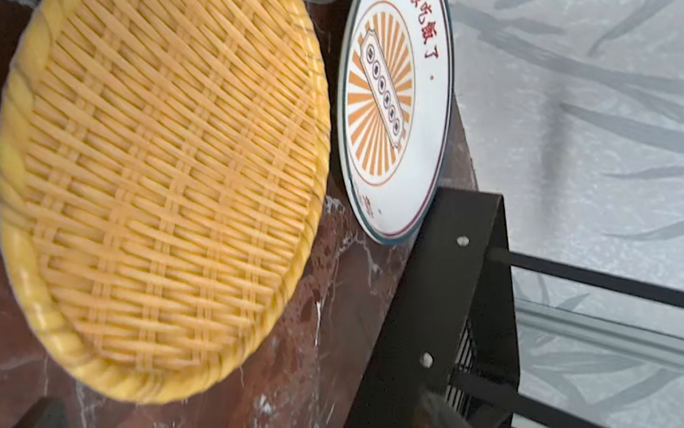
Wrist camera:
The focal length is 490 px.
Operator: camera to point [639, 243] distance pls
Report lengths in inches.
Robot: ~28.5 in
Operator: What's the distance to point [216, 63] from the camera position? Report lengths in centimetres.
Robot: ~20.4 cm
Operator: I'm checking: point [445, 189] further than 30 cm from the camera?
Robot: Yes
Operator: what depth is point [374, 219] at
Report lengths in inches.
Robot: ~14.1 in
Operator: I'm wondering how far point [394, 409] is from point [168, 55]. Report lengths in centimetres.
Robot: ~24.6 cm
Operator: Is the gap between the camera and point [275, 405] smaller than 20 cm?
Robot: No
